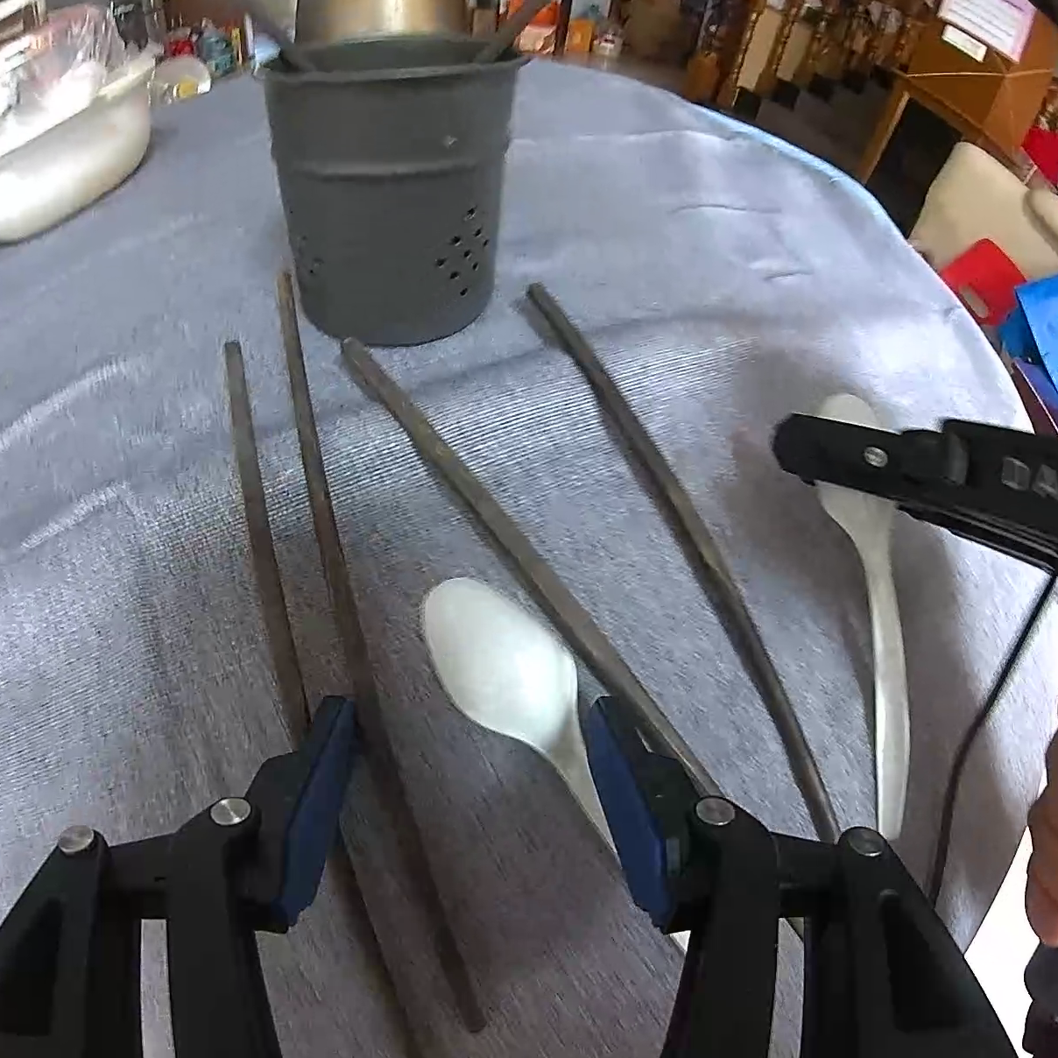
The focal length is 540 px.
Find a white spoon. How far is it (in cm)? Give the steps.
Position in the image: (503, 667)
Edges: (509, 737), (575, 665)
Span in pixels = √((575 - 509)² + (737 - 665)²) = 98 px
Physical span ≈ 2.4 cm
Depth = focal length · physical span / span in pixels = 540 · 2.4 / 98 = 13.2 cm
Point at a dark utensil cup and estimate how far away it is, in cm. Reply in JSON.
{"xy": [391, 142], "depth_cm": 11.7}
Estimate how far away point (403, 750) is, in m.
0.127
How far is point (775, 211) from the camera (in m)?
0.265
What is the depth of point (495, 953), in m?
0.108
